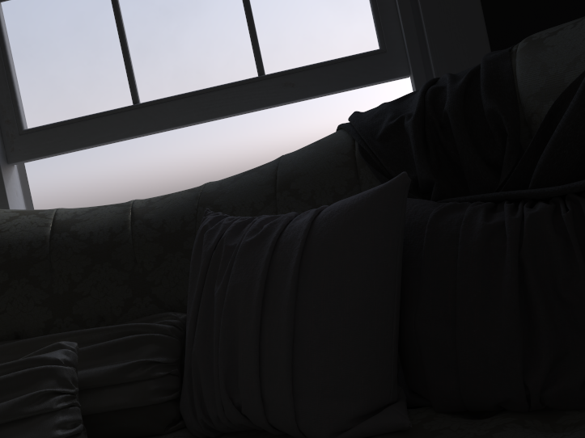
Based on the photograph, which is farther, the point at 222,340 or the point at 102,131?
the point at 102,131

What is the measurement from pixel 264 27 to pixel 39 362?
1.34m

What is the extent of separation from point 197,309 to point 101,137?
43.0 inches

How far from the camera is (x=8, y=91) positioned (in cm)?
239

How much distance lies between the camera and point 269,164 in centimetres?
183

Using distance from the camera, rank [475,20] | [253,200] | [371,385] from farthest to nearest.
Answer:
[475,20] → [253,200] → [371,385]

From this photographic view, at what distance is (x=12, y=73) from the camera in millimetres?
2393

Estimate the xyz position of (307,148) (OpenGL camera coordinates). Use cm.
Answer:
(4, 18, -181)

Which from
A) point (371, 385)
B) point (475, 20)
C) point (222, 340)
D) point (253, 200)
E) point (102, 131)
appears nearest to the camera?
point (371, 385)

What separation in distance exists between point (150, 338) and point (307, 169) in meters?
0.54

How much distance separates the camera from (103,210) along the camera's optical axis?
6.15ft

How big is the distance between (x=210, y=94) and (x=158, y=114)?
0.18m

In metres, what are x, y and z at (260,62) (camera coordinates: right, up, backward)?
(-0.10, 0.51, -2.32)

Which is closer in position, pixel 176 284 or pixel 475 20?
pixel 176 284

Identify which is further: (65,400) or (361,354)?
(65,400)

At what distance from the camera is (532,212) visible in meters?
1.26

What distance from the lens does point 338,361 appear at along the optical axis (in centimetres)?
125

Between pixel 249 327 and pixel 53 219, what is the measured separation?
79cm

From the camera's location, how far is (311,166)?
173 centimetres

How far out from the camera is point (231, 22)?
7.64 ft

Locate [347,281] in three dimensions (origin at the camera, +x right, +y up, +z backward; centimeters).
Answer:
(10, -11, -128)

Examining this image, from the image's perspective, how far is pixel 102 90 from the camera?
238 centimetres

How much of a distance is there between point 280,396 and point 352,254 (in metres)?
0.28
